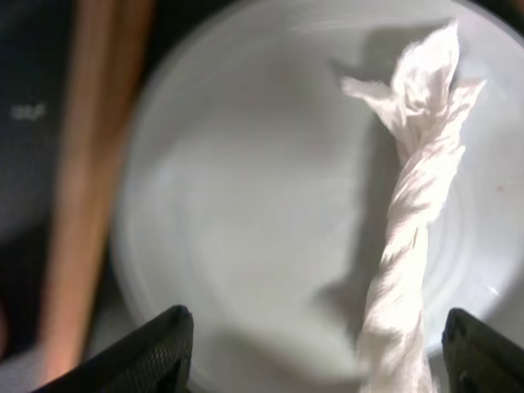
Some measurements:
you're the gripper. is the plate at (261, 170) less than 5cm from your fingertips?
No.

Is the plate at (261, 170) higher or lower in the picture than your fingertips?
Higher.

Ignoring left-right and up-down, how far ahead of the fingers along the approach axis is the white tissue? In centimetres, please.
~7.9cm.

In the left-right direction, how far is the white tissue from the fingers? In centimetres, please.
Right by 4.4cm.

